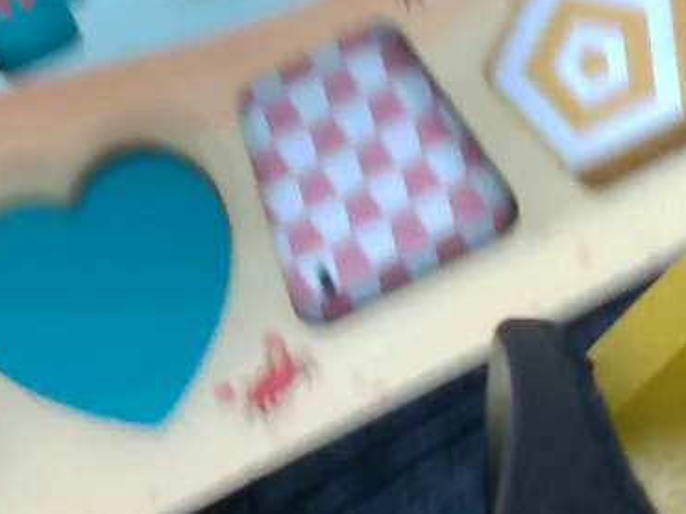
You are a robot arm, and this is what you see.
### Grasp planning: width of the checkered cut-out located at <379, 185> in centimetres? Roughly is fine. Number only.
3

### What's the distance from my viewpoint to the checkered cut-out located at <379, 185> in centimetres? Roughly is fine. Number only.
17

